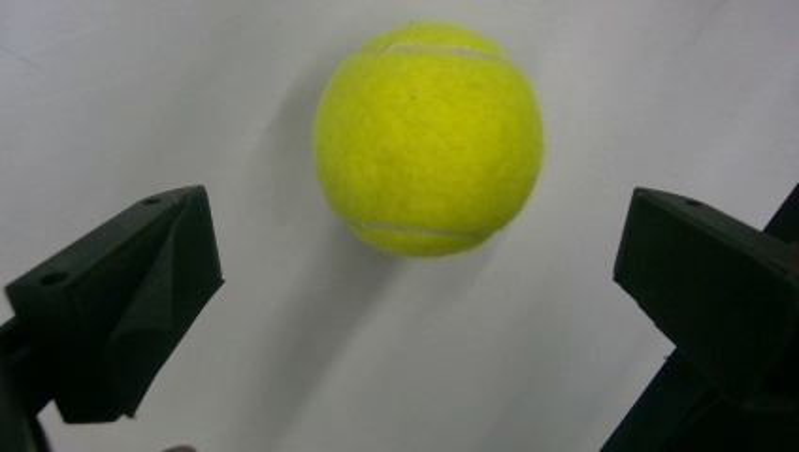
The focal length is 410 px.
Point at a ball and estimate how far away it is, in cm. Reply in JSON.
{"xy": [428, 138], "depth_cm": 9.3}
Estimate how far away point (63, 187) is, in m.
0.14
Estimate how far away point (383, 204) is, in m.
0.10
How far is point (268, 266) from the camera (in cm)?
15.9
